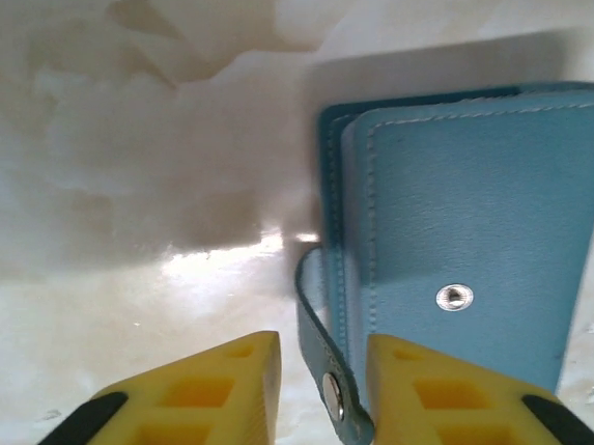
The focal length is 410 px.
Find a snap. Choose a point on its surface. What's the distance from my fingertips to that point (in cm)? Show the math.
Where the fingertips would meet: pixel (324, 352), depth ~ 9.4 cm
Snap: pixel (455, 296), depth ~ 11.0 cm
Ahead = object depth - fingertip depth = 11.0 - 9.4 = 1.6 cm
Right of the fingertips ~ 3.6 cm
Down from the fingertips ~ -0.9 cm
Distance = sqrt(ahead**2 + right**2 + down**2) = sqrt(1.6**2 + 3.6**2 + (-0.9)**2) = 4.0 cm
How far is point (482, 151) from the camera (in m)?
0.096
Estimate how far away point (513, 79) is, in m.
0.112
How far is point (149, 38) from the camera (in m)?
0.091
